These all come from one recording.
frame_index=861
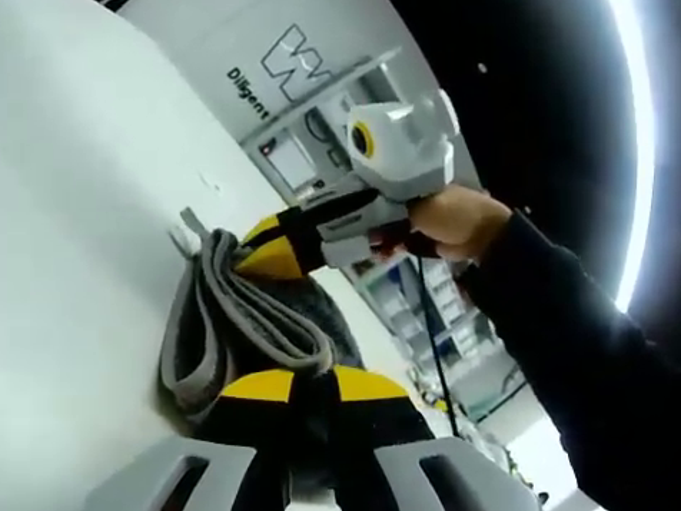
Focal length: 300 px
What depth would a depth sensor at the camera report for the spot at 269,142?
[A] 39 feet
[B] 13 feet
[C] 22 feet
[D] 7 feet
[D]
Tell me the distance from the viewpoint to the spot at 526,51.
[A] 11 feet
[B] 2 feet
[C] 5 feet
[C]
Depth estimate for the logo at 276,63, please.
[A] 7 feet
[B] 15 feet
[A]
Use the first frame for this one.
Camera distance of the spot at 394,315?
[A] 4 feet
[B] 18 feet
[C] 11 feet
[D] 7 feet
[C]
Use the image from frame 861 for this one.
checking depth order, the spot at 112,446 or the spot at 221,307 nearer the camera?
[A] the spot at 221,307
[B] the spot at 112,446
[B]
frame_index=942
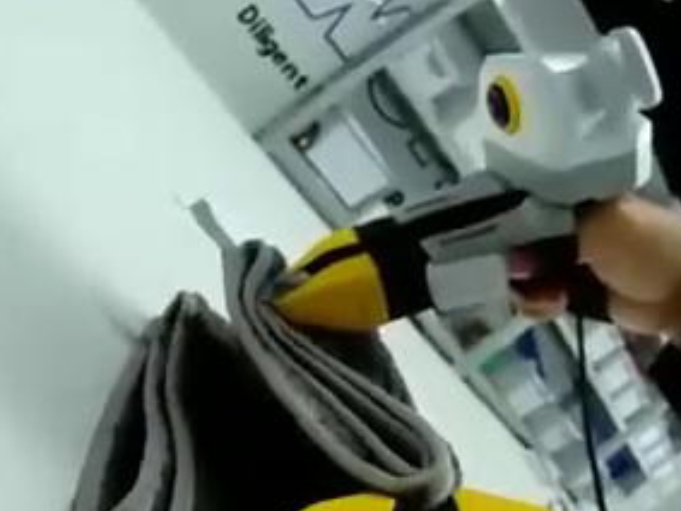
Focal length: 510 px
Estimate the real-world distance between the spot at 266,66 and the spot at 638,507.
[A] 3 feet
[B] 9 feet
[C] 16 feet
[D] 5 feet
[C]
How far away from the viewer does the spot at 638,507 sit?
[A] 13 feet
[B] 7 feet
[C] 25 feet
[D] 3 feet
[A]
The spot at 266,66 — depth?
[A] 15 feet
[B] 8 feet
[B]
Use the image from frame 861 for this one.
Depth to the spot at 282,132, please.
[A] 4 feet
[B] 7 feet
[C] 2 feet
[B]
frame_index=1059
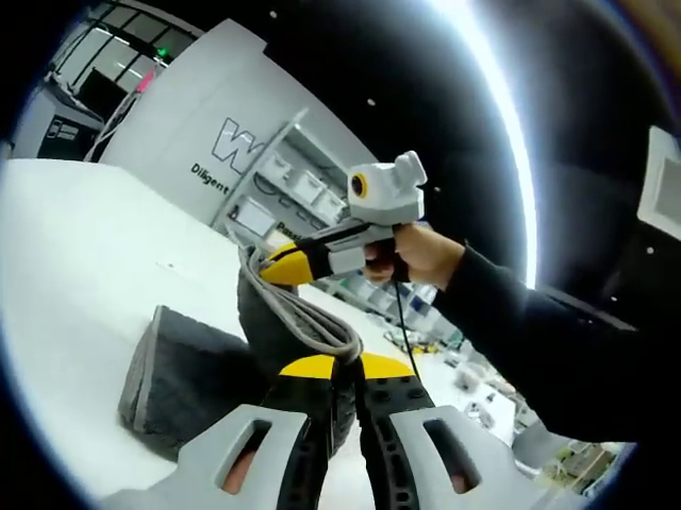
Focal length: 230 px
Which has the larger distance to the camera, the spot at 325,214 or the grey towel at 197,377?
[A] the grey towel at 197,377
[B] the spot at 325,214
[B]
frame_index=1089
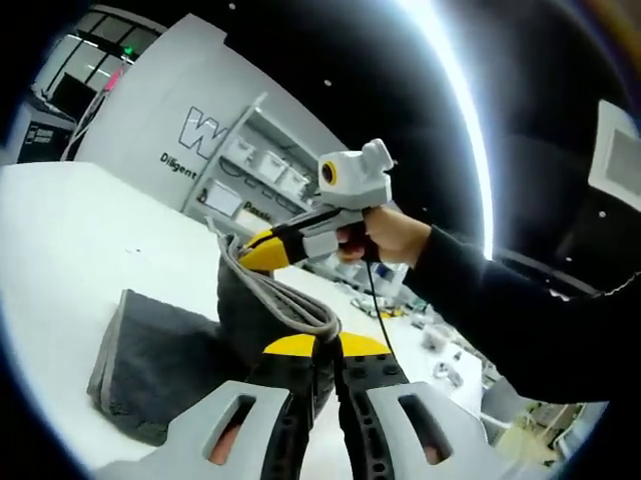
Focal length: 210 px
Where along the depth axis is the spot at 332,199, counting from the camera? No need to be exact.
1 foot.
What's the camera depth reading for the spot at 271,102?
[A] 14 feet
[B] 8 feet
[B]
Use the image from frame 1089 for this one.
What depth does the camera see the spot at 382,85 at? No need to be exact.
6 feet.
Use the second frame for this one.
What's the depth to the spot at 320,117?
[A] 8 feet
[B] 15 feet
[A]
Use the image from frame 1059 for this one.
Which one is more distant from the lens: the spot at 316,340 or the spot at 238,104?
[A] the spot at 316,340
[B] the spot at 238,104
[B]
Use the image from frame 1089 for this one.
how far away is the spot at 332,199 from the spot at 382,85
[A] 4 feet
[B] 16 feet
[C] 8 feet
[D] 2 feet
[C]
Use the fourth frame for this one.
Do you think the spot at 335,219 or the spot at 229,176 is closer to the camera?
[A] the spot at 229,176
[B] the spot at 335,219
[B]
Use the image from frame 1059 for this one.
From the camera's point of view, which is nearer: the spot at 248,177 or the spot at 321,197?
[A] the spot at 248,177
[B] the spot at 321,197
[A]
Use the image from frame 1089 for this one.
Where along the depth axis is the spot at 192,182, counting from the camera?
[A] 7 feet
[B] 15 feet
[A]
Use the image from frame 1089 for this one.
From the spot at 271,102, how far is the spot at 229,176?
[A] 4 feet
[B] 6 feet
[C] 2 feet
[A]
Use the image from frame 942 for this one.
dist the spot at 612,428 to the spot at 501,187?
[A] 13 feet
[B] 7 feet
[A]
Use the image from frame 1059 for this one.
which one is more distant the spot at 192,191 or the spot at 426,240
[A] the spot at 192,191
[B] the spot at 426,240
[A]
